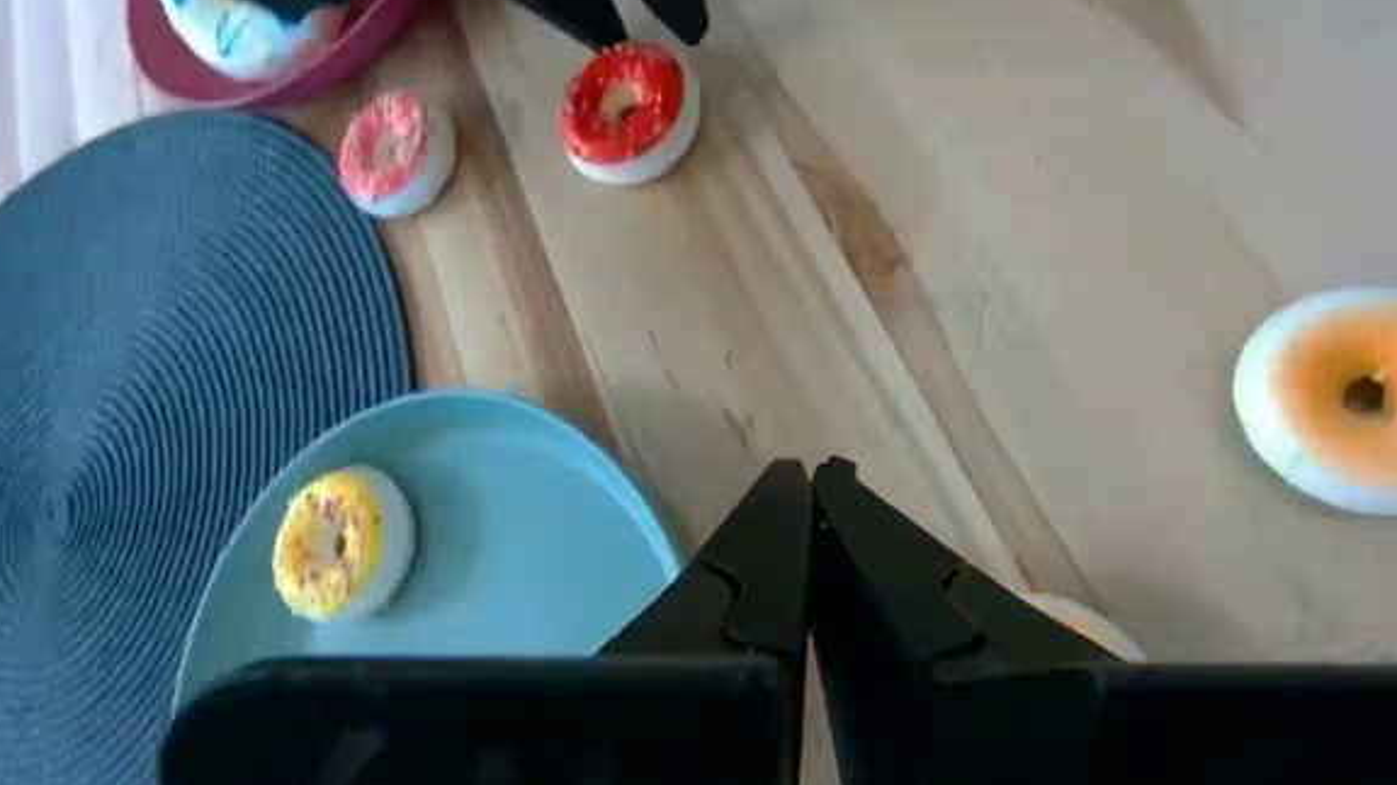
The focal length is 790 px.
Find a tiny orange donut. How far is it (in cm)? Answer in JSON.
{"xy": [1373, 387], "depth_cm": 16.3}
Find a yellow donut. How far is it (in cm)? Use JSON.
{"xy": [346, 528], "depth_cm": 24.6}
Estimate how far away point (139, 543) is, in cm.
30.6
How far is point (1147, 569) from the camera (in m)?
0.185
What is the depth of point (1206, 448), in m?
0.187
